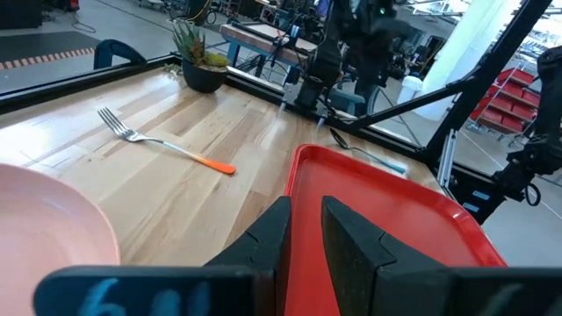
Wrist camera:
What is the remaining forward travel for the fingers to reach the tray located at column 420, row 216? 33.1cm
Would the fork located at column 126, row 132 remain out ahead of the end effector after it moves 50cm forward? no
Find the gripper displacement, left-right and up-down in the camera view, that aligns it with the tray located at column 420, row 216. 22.5cm right; 20.2cm down
Left of the end effector or right of it, where's the fork located at column 126, row 132? left
